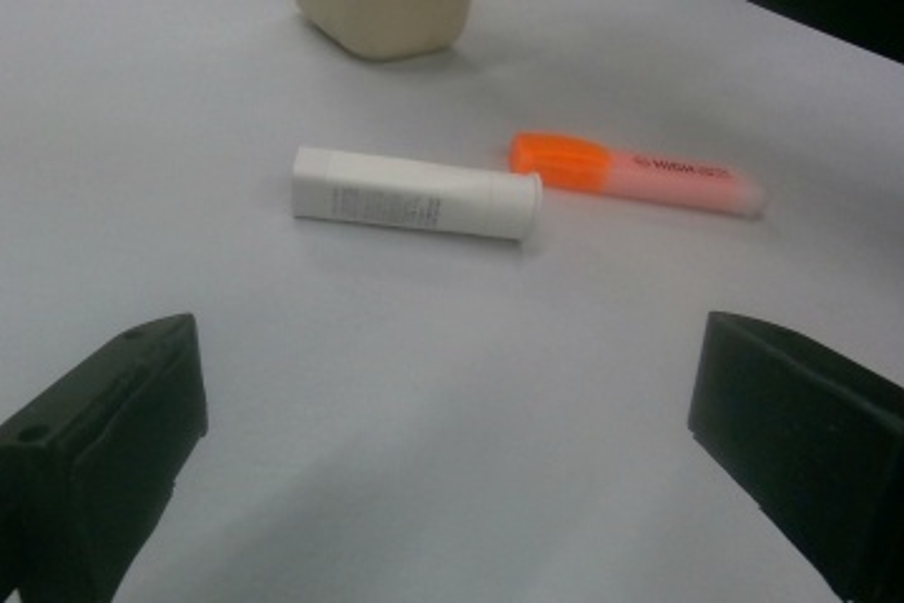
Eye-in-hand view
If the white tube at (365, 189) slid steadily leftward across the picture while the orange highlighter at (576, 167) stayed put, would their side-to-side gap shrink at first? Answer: No
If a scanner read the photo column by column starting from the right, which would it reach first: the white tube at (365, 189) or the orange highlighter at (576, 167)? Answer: The orange highlighter
